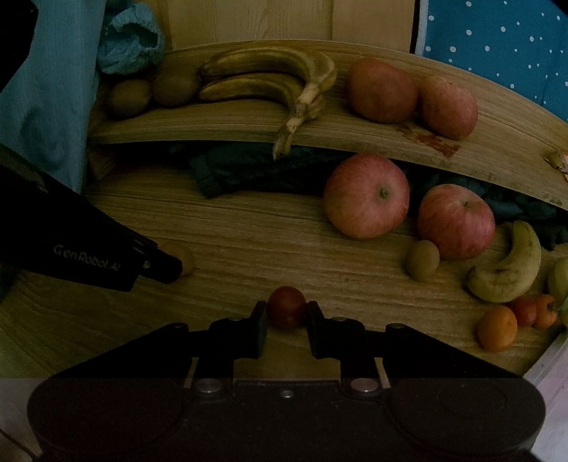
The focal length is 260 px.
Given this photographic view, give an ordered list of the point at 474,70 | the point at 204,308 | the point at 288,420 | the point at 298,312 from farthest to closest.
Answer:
the point at 474,70 → the point at 204,308 → the point at 298,312 → the point at 288,420

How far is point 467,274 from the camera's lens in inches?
7.35

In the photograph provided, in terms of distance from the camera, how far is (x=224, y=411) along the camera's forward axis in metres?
0.05

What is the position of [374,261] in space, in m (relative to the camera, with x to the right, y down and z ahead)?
(0.069, 0.013, 0.199)

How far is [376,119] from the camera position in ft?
0.70

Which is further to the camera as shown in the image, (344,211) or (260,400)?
(344,211)

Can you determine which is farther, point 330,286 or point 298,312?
point 330,286

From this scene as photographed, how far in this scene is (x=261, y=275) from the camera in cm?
19.3

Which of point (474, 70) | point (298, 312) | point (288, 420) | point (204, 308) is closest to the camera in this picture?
point (288, 420)

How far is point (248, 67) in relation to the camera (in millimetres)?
228

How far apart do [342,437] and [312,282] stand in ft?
0.49

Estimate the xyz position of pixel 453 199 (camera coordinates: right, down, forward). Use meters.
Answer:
(0.127, -0.034, 0.170)

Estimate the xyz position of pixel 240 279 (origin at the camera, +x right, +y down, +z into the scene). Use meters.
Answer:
(-0.033, 0.025, 0.190)

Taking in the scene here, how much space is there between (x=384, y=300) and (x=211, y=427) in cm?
15.9

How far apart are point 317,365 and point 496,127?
33.0cm

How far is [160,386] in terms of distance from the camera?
0.05 m

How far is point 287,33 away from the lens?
0.761ft

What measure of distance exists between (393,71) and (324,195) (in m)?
0.13

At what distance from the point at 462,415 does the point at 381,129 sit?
226mm

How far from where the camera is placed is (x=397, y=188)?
0.588ft

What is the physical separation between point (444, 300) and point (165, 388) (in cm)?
19.2

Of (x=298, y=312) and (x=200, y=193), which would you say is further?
(x=200, y=193)

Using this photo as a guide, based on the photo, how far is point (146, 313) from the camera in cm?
16.9
